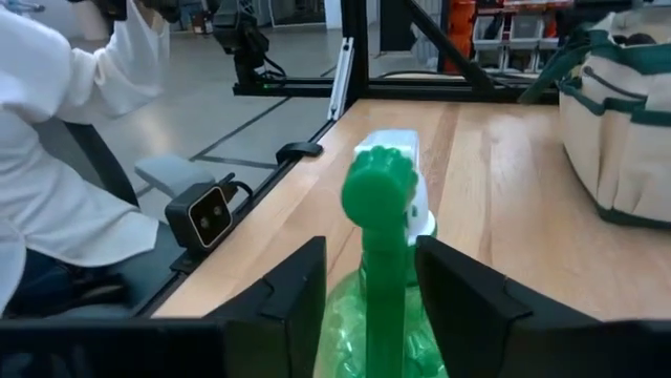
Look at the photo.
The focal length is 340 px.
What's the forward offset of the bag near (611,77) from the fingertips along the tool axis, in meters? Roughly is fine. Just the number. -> 0.17
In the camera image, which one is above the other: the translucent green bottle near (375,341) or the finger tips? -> the finger tips
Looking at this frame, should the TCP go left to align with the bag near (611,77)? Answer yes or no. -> no
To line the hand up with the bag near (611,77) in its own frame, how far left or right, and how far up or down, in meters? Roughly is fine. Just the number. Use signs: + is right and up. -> [0.20, 0.05]
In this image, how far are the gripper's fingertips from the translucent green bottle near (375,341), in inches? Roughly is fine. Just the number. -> 1
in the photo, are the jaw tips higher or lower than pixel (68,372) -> higher
